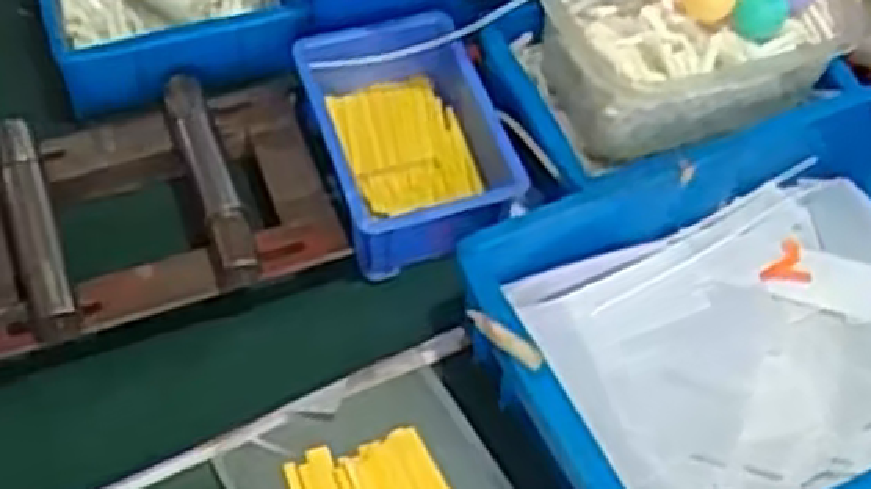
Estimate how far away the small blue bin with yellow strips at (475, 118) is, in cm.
70.1
